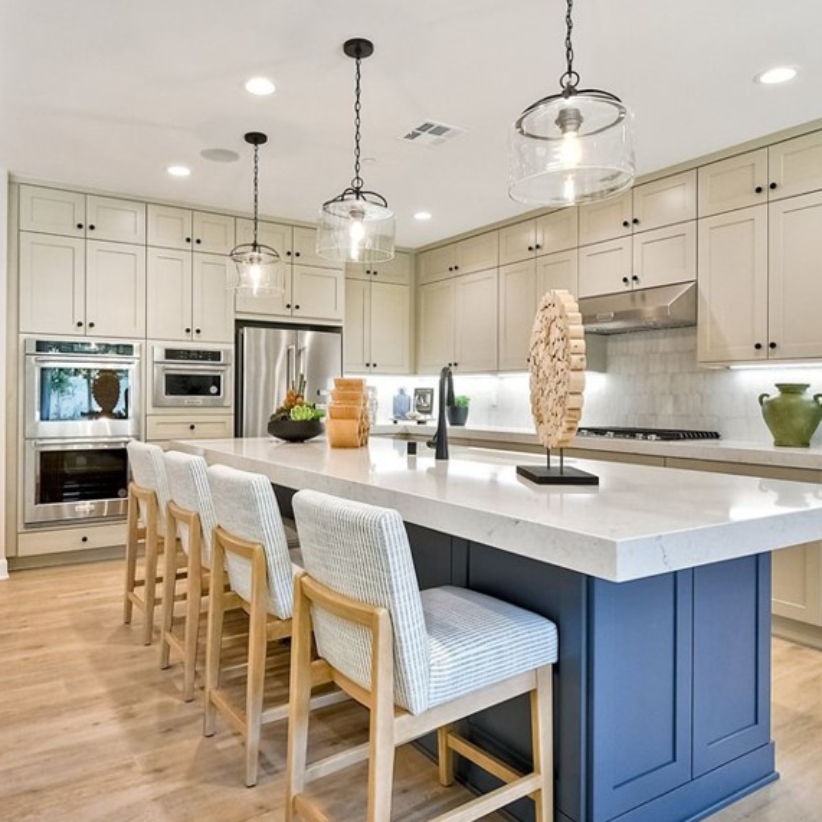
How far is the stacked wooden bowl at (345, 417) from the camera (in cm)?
295.3
